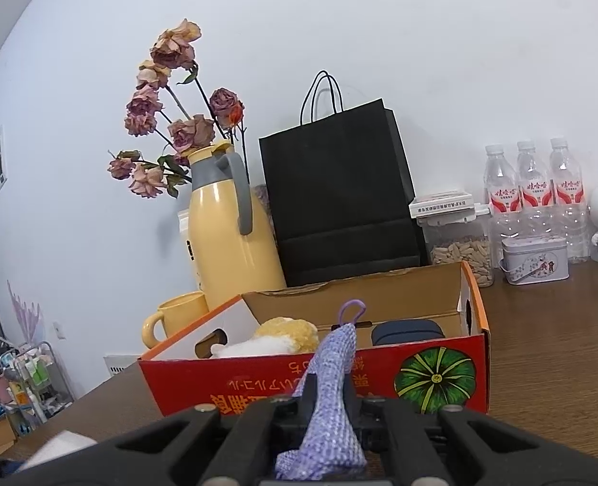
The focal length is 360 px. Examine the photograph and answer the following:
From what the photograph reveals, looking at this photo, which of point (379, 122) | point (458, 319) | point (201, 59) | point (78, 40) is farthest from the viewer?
point (78, 40)

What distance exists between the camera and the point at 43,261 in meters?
1.330

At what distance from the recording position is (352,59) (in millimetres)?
651

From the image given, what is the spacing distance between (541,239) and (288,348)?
0.422m

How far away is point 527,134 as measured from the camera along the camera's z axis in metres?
0.536

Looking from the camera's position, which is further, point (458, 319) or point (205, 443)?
point (458, 319)

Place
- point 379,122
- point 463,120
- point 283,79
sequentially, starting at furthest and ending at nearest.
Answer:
point 283,79
point 463,120
point 379,122

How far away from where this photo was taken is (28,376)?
1242 mm

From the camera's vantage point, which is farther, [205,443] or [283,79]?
[283,79]

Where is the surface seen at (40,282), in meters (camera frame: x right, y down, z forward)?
(-1.247, 0.132, 1.381)

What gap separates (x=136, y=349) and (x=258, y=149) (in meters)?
0.812

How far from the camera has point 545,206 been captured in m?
0.502

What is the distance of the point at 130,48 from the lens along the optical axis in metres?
0.908

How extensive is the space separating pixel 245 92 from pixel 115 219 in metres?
0.589

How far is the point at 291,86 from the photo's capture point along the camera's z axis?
0.715 meters

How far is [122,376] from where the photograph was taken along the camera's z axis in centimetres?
50.1

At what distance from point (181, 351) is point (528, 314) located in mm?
417

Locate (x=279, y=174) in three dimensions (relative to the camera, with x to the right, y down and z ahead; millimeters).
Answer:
(-37, -127, 650)

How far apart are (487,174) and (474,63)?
0.221 meters

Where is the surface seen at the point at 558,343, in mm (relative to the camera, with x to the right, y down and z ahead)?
(257, 90, 274)

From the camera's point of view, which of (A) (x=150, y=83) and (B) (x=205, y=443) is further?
(A) (x=150, y=83)

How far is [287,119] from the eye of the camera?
0.731 metres

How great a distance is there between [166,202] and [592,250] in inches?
39.02
